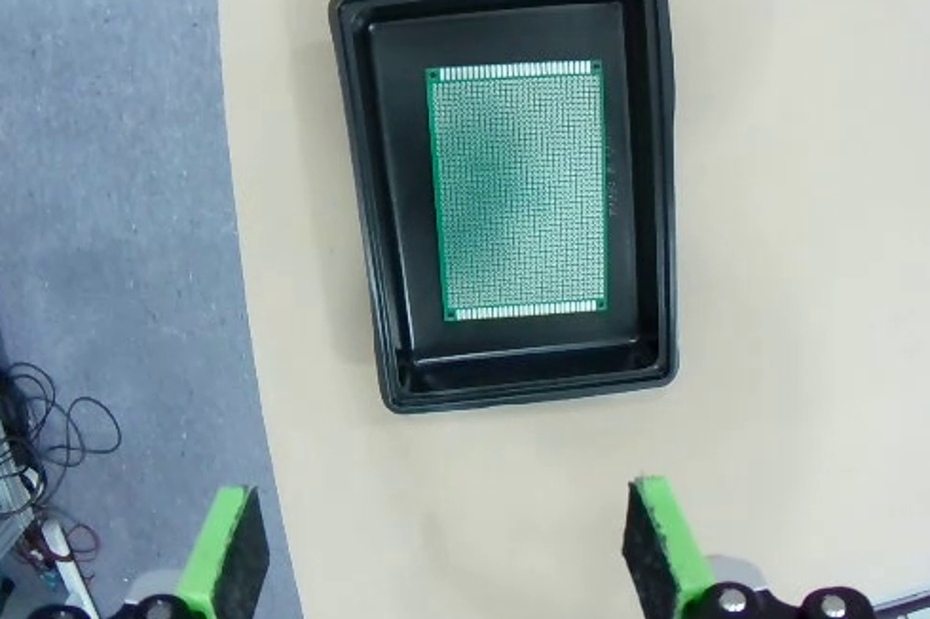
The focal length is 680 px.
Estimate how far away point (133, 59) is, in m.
1.121
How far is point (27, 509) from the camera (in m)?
1.306
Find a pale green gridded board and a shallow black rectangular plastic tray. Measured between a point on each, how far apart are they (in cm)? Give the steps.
Pale green gridded board: pixel (517, 130), depth: about 30.2 cm
Shallow black rectangular plastic tray: pixel (399, 29), depth: about 28.9 cm
Difference in the image plane: about 6.8 cm
Depth difference = 30.2 - 28.9 = 1.3 cm
Distance = sqrt(difference in the image plane^2 + depth difference^2) = sqrt(6.8^2 + 1.3^2) = 6.9 cm
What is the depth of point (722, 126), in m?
0.301
